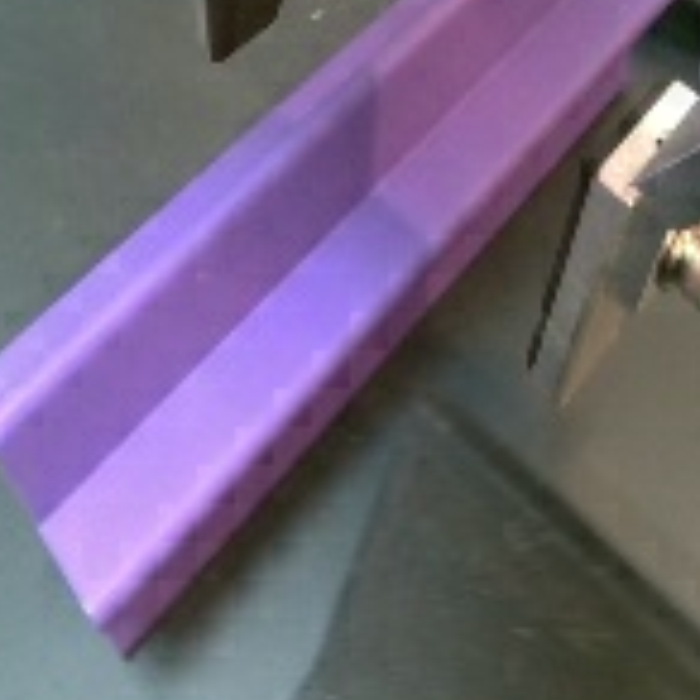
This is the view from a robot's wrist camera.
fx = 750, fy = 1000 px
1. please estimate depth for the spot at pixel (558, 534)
Estimated at 96 millimetres.
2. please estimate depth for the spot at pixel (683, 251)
Estimated at 107 millimetres.
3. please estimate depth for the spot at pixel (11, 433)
Estimated at 107 millimetres.
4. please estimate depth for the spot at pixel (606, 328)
Estimated at 124 millimetres.
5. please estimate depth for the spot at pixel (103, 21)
Estimated at 209 millimetres.
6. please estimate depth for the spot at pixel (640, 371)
Estimated at 148 millimetres.
